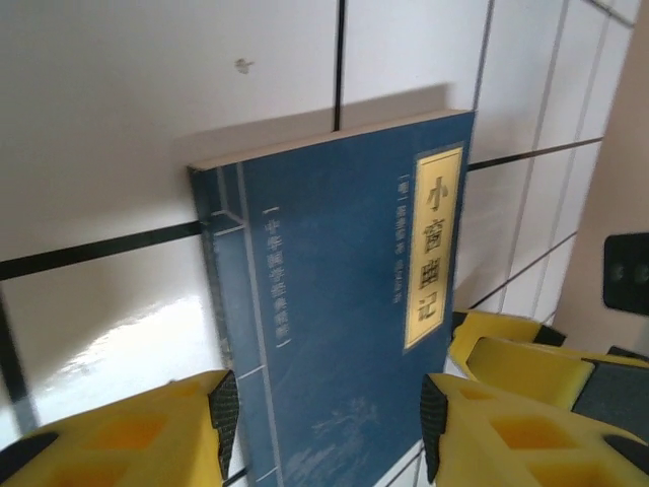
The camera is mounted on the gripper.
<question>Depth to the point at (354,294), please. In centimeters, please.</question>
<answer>Close to 15.2 centimeters.</answer>
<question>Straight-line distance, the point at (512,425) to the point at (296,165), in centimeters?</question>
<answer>About 8.2 centimeters.</answer>
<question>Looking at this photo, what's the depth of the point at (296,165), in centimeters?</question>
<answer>Roughly 11.5 centimeters.</answer>
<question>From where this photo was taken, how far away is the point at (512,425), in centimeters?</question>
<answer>Its depth is about 7.2 centimeters.</answer>
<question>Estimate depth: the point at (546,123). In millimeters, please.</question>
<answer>The camera is 277 millimeters from the point at (546,123).</answer>
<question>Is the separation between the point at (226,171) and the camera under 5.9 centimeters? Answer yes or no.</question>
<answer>no</answer>
